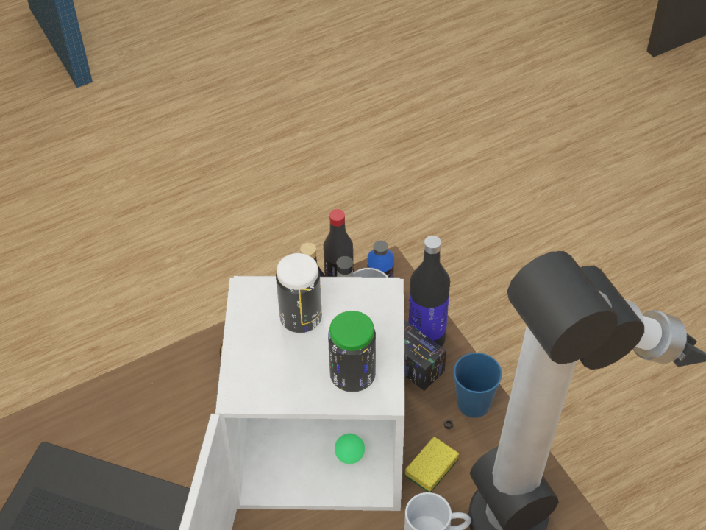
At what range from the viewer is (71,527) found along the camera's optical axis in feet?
7.12

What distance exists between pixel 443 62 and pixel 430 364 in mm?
1897

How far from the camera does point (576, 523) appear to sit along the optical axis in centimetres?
217.9

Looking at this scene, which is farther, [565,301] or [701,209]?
[701,209]

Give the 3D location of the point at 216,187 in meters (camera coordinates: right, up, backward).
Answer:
(-0.414, 0.235, -3.658)

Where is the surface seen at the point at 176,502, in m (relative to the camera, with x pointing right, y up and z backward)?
(-0.322, -0.433, -2.201)

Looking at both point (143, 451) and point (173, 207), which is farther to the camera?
point (173, 207)

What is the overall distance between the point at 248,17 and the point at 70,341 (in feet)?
4.65

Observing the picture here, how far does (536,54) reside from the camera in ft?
13.18

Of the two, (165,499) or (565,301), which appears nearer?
(565,301)

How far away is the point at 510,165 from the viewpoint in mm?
3701

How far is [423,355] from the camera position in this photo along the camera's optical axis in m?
2.32

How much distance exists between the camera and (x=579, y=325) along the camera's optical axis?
5.348 feet

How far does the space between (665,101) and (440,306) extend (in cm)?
187.1

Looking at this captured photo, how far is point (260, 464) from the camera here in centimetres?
224.6

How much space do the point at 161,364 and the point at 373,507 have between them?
0.53 metres

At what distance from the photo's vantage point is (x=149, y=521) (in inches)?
85.73

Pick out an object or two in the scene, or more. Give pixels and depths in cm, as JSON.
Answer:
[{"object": "mug", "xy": [432, 514], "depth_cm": 217.7}, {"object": "jar", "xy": [351, 351], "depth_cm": 188.0}]
